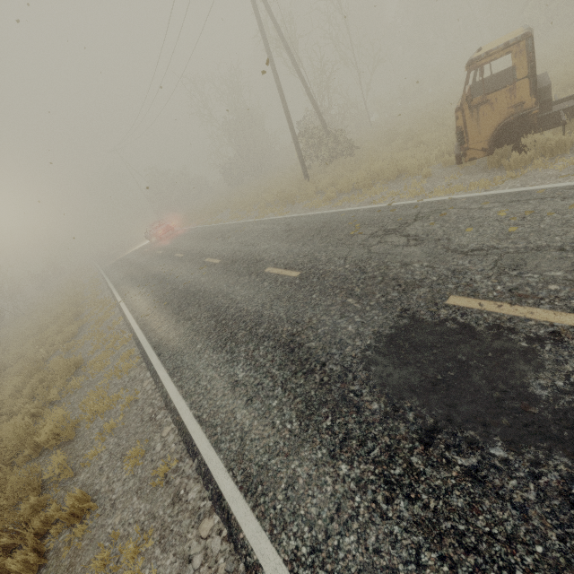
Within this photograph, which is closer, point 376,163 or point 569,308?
point 569,308

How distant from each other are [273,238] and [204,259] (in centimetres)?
359

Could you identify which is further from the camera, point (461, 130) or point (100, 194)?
point (100, 194)

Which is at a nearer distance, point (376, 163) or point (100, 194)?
point (376, 163)

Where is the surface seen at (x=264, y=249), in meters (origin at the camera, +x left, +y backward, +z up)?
(0.77, -9.63, 1.25)

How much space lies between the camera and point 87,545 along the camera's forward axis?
3785 mm

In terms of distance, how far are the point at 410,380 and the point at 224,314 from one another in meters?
4.74

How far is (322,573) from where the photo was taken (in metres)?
2.36

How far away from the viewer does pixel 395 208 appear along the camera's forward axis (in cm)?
770

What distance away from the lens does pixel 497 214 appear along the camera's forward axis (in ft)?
17.3

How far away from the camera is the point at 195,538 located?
10.5ft

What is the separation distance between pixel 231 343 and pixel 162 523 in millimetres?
2908

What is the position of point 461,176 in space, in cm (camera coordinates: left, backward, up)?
(-483, -795, 307)

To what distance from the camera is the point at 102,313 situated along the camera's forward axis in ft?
45.5

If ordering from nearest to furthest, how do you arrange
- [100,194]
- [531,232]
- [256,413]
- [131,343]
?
[256,413]
[531,232]
[131,343]
[100,194]

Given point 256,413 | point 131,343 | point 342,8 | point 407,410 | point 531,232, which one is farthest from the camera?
point 342,8

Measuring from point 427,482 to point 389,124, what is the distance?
2306 centimetres

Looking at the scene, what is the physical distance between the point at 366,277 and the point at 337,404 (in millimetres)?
2644

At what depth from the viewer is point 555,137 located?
6367 mm

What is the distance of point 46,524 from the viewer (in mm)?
4320

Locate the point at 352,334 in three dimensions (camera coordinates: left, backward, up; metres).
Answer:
(-0.98, -4.34, -0.73)

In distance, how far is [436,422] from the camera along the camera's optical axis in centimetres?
282
